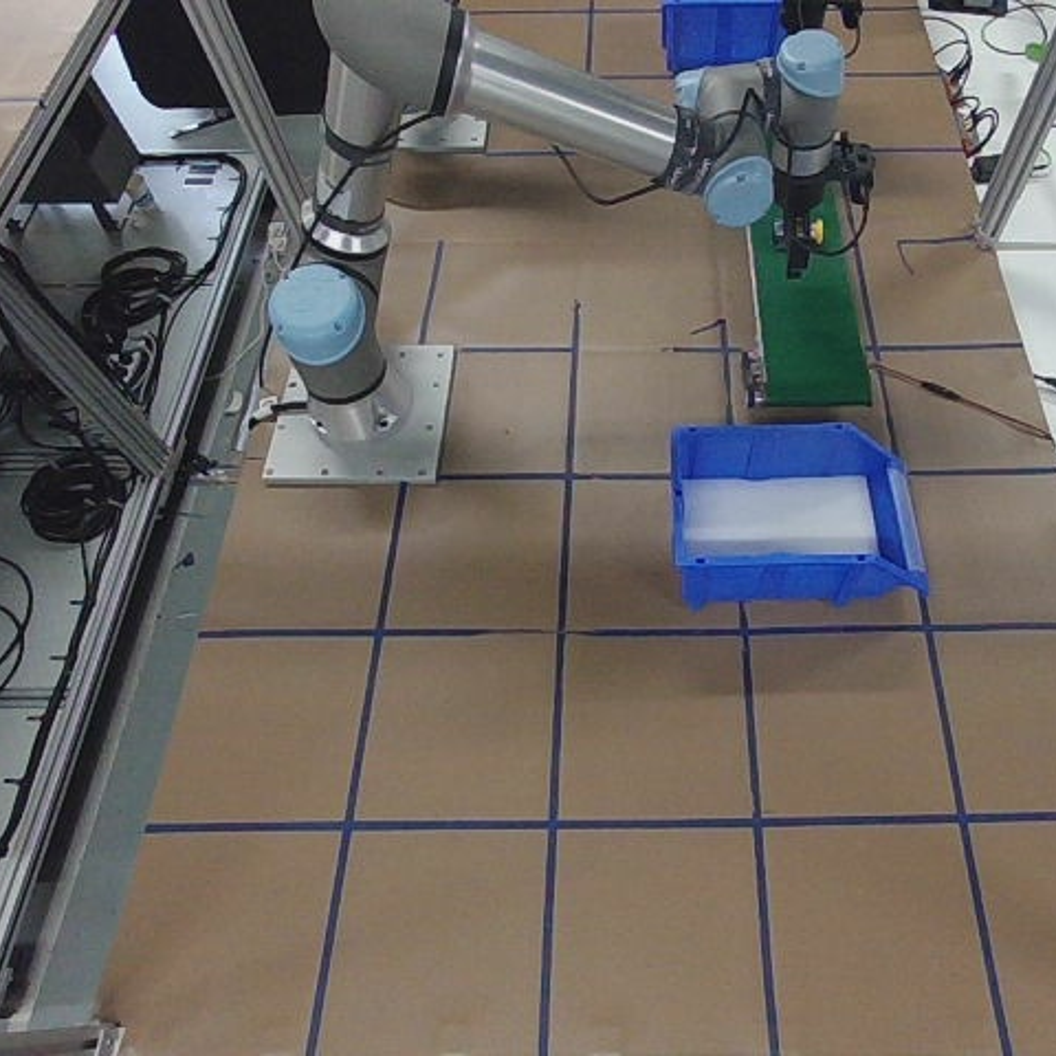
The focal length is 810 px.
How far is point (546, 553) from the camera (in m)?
1.119
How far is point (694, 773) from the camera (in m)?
0.974
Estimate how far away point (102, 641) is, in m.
1.766
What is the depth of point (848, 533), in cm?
109.5
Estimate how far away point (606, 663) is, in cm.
104.2
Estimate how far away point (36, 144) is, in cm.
156.0
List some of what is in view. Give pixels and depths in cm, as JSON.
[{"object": "white foam pad right bin", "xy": [724, 515], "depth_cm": 111.4}, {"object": "red black wire pair", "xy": [944, 394], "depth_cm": 124.7}]
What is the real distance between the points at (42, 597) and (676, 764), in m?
1.614
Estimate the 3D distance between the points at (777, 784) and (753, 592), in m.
0.239
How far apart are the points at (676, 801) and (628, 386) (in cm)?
62.2
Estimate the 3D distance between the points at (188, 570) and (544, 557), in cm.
132.9
